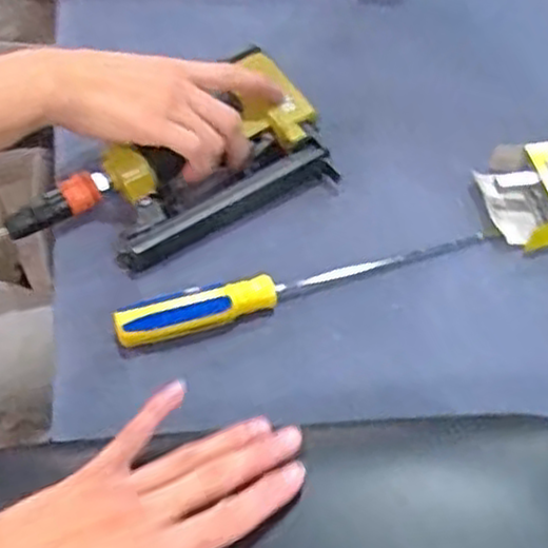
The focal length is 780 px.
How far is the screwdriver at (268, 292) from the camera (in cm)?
56.4
